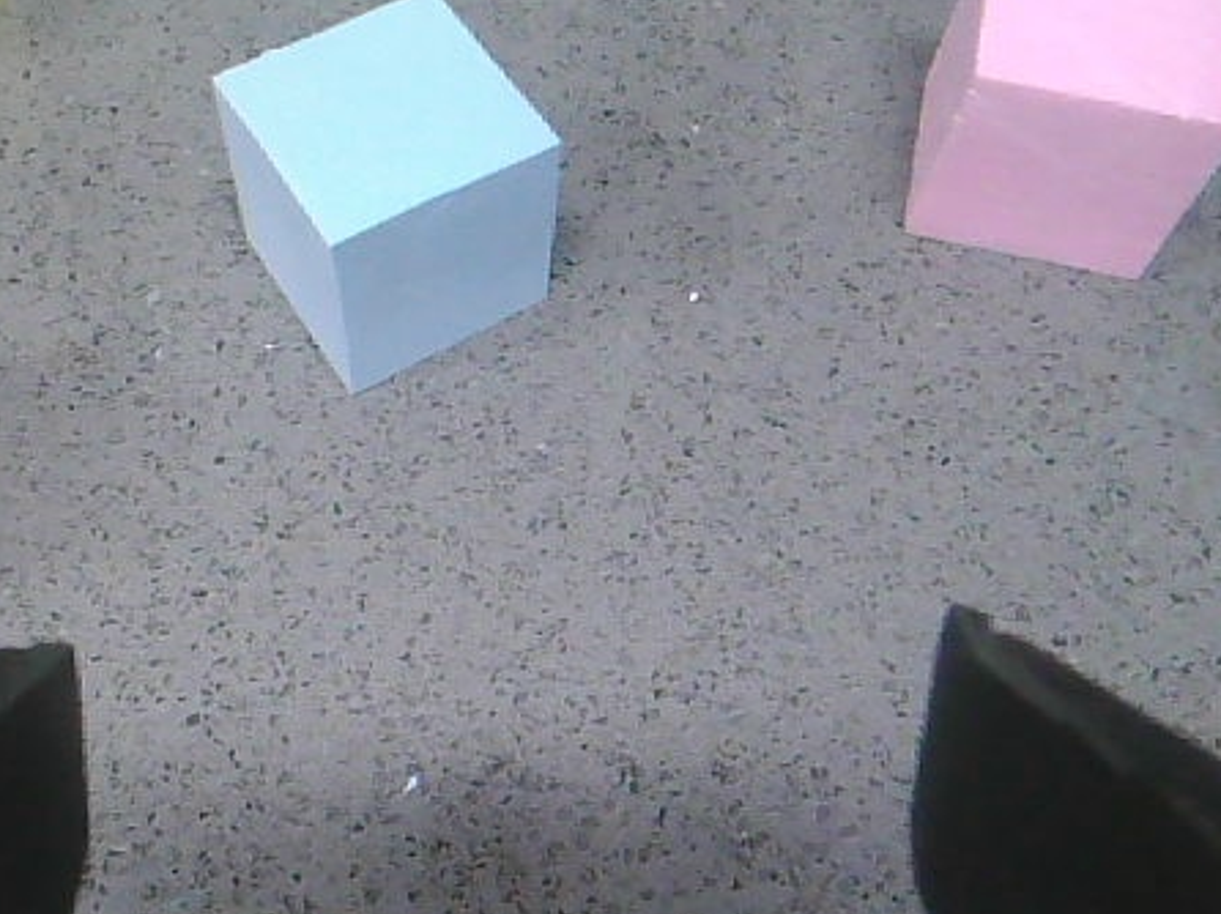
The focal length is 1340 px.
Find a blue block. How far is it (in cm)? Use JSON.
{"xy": [392, 160], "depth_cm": 30.1}
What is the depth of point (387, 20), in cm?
32.4
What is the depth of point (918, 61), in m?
0.404
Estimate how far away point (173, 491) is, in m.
0.325
